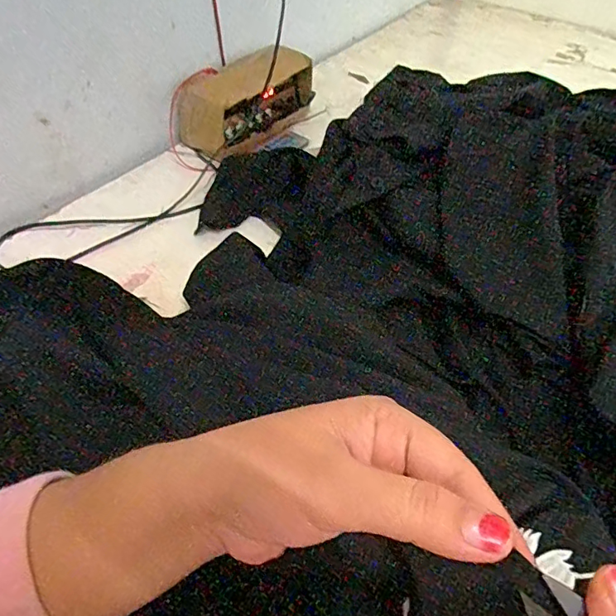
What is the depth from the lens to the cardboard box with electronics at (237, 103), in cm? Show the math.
Opposite edges: (177, 134), (312, 73)
Real size parallel to the image plane: about 18.9 cm
Size in the image = sqrt((312 - 177)^2 + (134 - 73)^2) = 148 px
Focal length: about 500 px
Distance from the camera = focal length * real size / size in the image = 500 * 18.9 / 148 = 63.9 cm
